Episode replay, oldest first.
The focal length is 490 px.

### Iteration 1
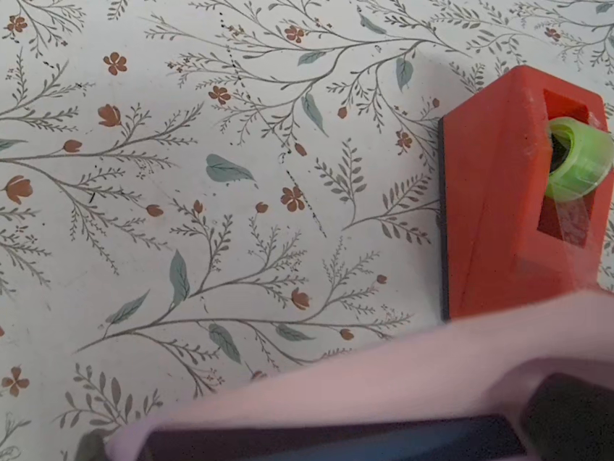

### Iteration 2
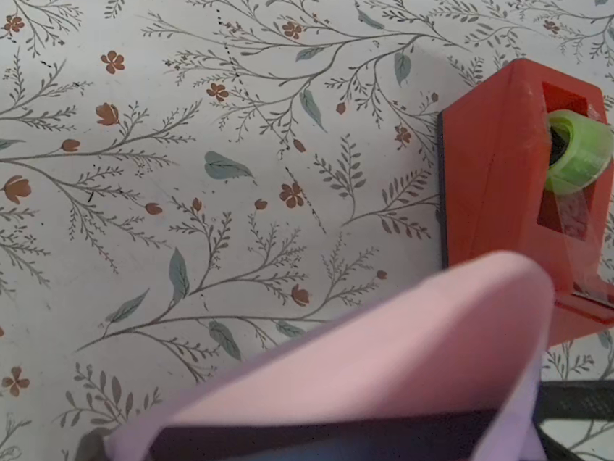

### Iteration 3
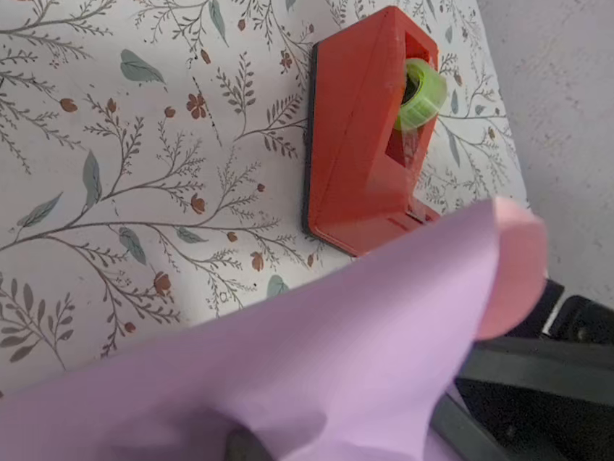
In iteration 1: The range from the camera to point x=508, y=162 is 0.352 m.
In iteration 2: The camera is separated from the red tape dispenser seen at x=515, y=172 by 0.342 m.
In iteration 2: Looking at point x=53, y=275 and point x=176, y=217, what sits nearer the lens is point x=53, y=275.
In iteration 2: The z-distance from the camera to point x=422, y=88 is 0.427 m.
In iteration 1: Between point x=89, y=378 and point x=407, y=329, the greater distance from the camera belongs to point x=407, y=329.
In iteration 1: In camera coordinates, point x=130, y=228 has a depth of 0.267 m.
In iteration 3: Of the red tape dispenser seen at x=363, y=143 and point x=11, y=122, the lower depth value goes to point x=11, y=122.
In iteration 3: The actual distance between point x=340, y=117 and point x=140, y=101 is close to 0.155 m.
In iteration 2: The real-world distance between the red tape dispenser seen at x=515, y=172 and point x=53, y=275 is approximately 0.269 m.
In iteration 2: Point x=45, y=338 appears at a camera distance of 0.223 m.
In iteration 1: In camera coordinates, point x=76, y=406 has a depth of 0.223 m.
